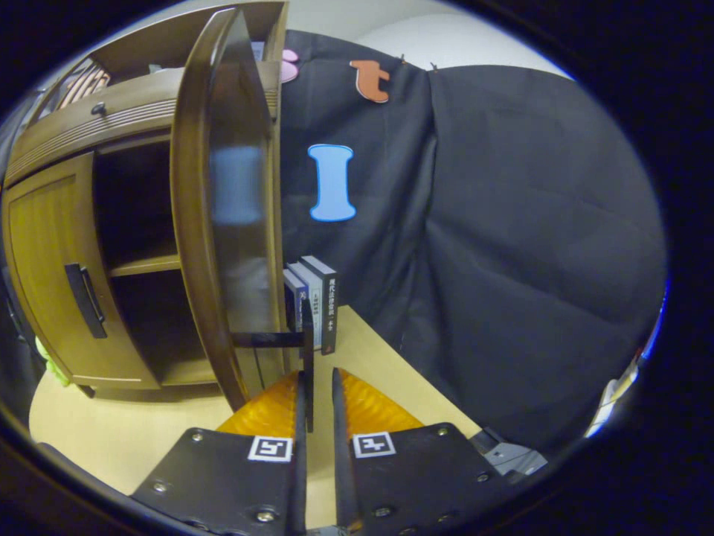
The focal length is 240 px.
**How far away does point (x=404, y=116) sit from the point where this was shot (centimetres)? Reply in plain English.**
The camera sees point (x=404, y=116) at a depth of 82.8 centimetres.

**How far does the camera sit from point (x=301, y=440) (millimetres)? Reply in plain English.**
In camera coordinates, point (x=301, y=440) has a depth of 66 millimetres.

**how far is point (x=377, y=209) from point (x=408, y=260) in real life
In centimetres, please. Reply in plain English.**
distance from point (x=408, y=260) to point (x=377, y=209) is roughly 31.5 centimetres

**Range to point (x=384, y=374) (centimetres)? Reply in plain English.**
Point (x=384, y=374) has a depth from the camera of 54.0 centimetres.

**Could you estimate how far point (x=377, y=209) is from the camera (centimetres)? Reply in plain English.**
Along the camera's viewing axis, point (x=377, y=209) is 90.0 centimetres out.

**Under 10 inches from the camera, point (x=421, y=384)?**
no

